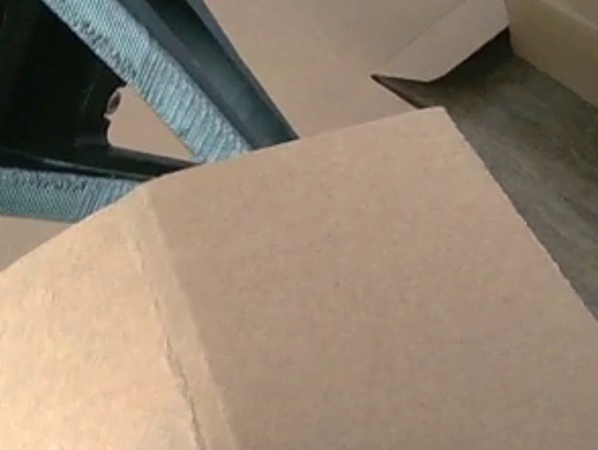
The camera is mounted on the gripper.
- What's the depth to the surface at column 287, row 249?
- 0.138 meters
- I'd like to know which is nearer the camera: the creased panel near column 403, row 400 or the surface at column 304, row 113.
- the creased panel near column 403, row 400
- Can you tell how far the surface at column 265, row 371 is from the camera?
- 0.123 meters
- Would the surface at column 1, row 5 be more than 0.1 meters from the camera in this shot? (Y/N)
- Y
